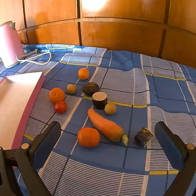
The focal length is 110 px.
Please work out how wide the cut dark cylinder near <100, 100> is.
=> Approximately 33 mm.
